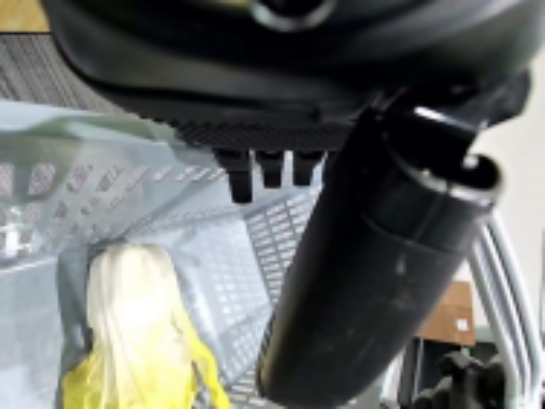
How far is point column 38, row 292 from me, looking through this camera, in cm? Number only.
22.7

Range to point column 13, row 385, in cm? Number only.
20.4

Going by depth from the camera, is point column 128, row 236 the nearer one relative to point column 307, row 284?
Nope.

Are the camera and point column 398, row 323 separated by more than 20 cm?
Nope.

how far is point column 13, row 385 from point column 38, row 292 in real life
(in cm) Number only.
7.4

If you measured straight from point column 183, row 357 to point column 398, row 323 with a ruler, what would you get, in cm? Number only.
23.2

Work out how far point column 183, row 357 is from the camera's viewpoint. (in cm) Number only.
23.5

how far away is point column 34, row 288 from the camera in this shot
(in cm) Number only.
22.5

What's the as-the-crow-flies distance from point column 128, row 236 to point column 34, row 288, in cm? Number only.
8.7

